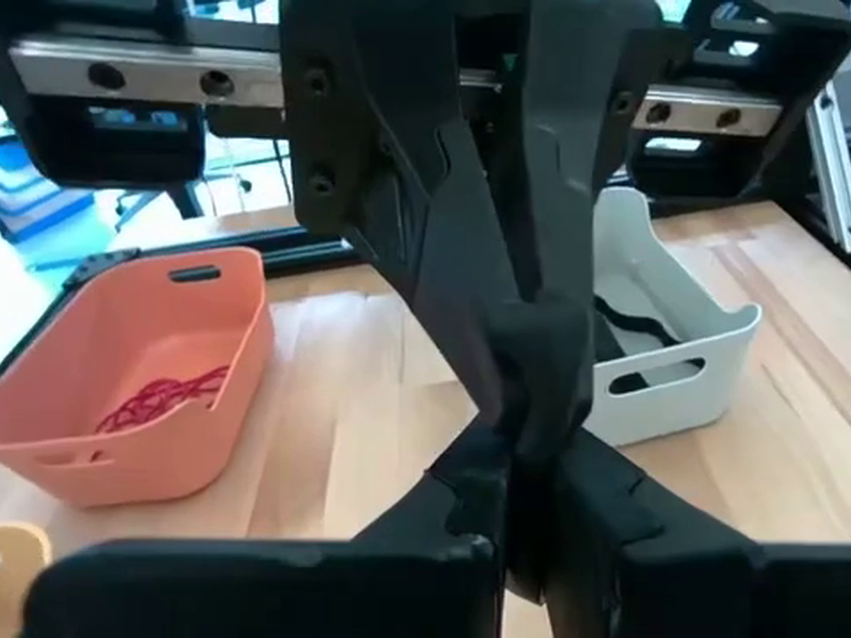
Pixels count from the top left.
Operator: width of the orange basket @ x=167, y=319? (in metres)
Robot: Best guess: 0.213 m.
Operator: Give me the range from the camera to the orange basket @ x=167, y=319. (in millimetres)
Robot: Roughly 501 mm from the viewpoint.
